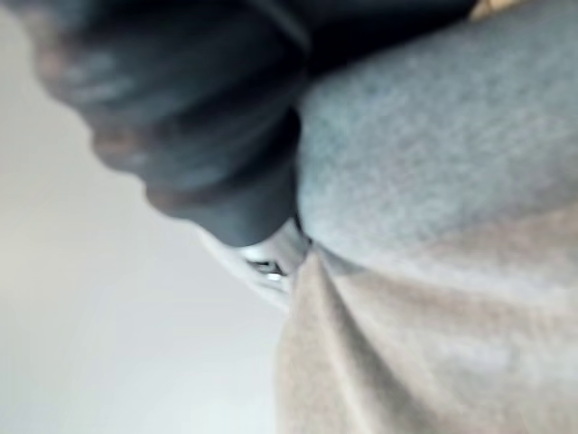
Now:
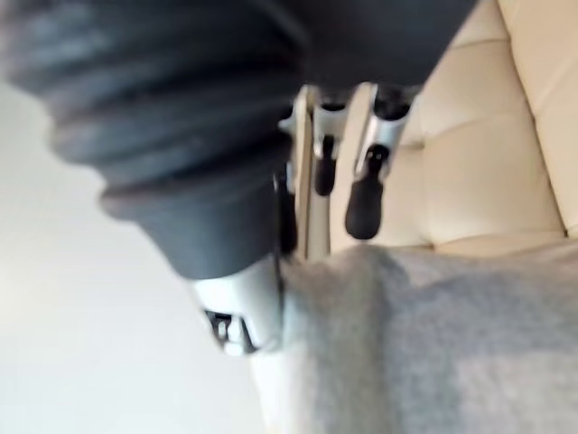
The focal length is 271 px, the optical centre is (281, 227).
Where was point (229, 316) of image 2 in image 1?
on the gripper
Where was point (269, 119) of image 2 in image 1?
on the gripper
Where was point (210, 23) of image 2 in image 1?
on the gripper
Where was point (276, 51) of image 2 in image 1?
on the gripper
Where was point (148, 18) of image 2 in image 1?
on the gripper
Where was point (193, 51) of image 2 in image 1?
on the gripper
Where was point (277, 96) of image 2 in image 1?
on the gripper
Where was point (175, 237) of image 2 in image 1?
moved
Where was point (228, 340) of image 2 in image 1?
on the gripper
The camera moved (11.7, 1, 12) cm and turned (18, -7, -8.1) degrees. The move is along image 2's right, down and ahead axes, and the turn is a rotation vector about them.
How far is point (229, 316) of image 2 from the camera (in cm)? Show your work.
Match in image 1: it moves with the camera, so can't triangulate
Depth by eye ≈ 7.2 cm
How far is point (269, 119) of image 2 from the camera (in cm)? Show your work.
Match in image 1: it moves with the camera, so can't triangulate
Depth by eye ≈ 5.2 cm
